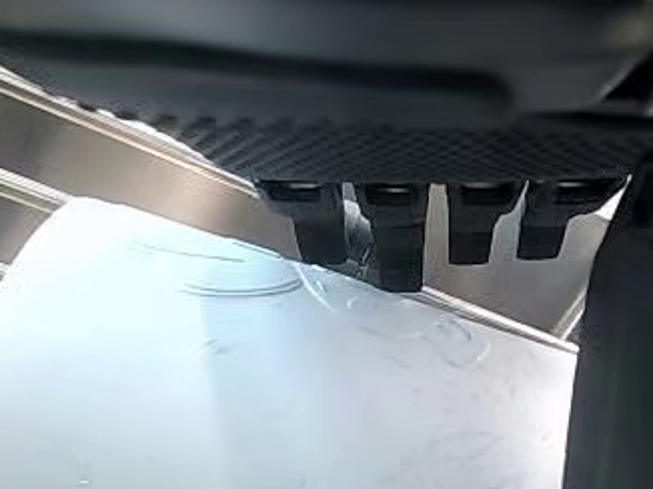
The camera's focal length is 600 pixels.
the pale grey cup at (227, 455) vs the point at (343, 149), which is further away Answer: pale grey cup at (227, 455)
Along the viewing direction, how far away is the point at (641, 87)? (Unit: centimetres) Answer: 5.2
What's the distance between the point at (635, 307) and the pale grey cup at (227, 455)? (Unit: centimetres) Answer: 6.5
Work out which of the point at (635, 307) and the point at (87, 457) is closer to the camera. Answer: point at (635, 307)
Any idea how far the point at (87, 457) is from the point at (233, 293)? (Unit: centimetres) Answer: 3.3
